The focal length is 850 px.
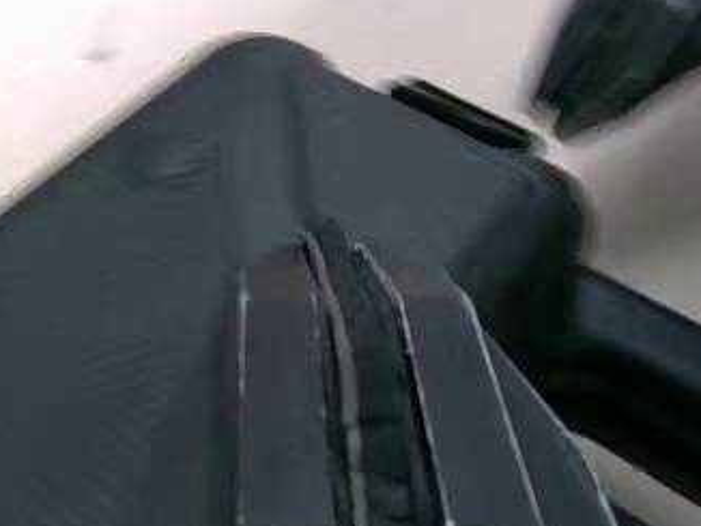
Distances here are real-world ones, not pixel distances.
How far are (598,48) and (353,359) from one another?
0.12m

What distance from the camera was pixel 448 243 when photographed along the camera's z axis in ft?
0.37

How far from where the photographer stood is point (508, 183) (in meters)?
0.12

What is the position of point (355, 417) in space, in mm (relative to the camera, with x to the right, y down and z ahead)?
(0, 11, 62)

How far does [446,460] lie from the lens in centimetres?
6.0

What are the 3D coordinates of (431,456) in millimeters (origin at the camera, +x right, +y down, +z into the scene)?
(6, 14, 60)

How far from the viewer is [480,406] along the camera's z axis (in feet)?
0.21

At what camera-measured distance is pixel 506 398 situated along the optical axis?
0.07 meters

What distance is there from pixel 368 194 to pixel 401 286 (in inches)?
1.79

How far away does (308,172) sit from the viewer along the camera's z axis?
0.12 meters

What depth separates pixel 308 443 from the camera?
0.197 ft

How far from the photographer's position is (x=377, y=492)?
0.06 m

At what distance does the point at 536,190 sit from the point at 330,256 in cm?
4.8

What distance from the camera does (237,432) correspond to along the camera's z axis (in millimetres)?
61

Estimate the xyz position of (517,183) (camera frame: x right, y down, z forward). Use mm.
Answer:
(23, -11, 123)
